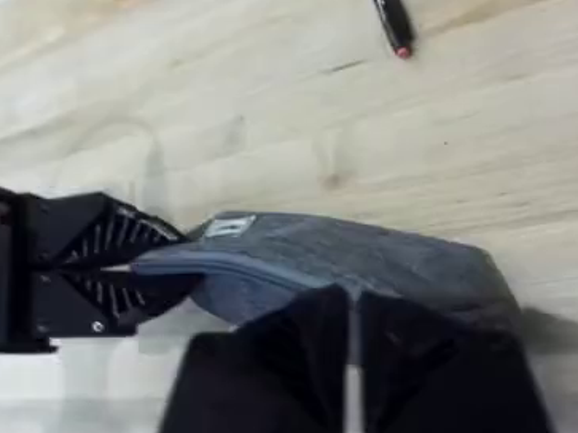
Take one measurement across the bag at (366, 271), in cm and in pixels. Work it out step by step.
Actual span: about 21.9 cm
Edge pixels: (131, 266), (502, 274)
Span in the image = sqrt((502 - 131)^2 + (274 - 266)^2) = 371 px
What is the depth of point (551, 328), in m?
0.315
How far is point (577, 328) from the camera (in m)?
0.309
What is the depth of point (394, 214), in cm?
37.4
